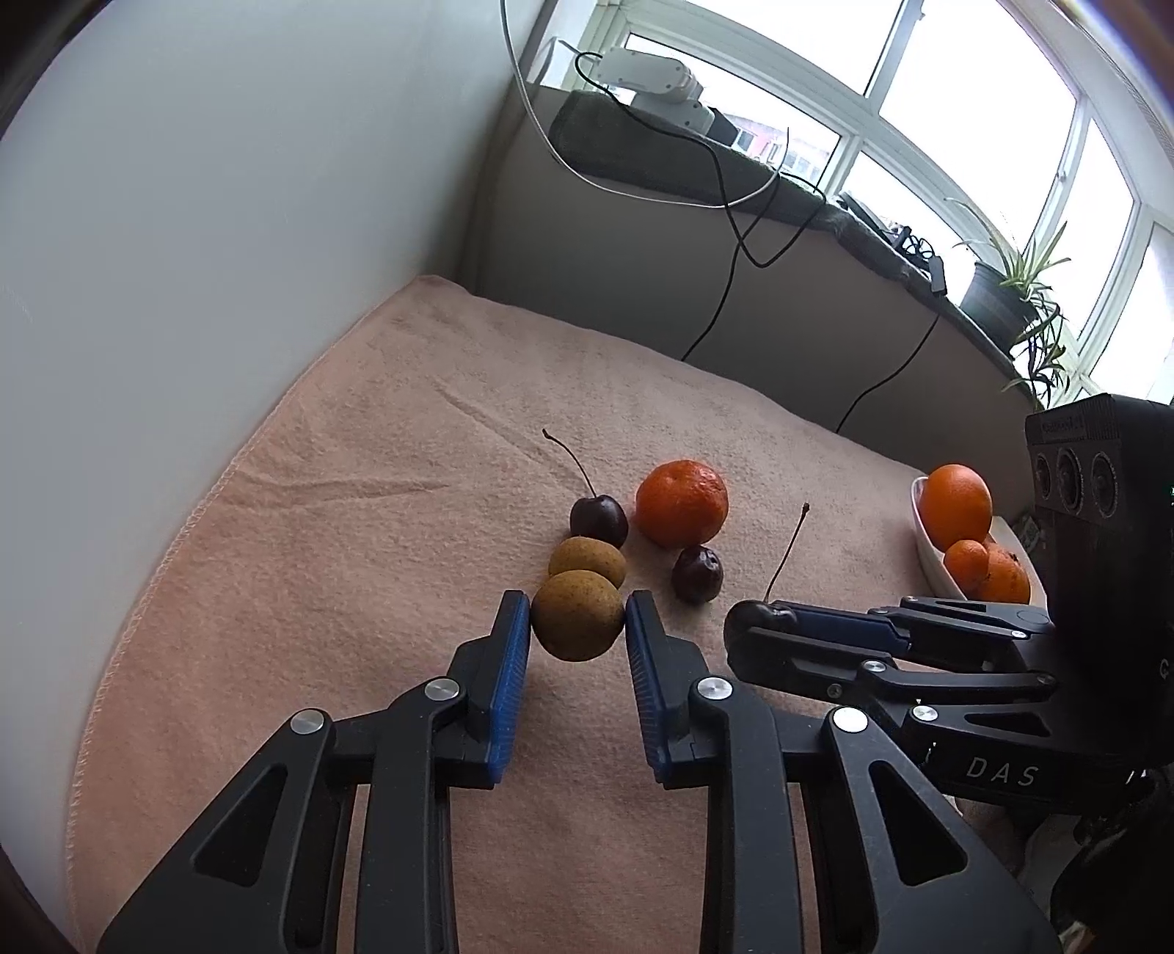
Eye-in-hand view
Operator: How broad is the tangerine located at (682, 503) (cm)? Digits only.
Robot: 4.0
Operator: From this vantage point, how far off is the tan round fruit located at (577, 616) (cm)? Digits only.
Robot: 12.1
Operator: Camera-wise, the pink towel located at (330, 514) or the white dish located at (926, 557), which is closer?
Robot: pink towel
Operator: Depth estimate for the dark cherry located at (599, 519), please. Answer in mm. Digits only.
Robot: 174
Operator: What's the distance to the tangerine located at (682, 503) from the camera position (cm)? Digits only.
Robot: 18.3
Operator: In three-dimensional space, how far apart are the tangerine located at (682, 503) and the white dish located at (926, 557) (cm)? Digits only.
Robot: 22.0
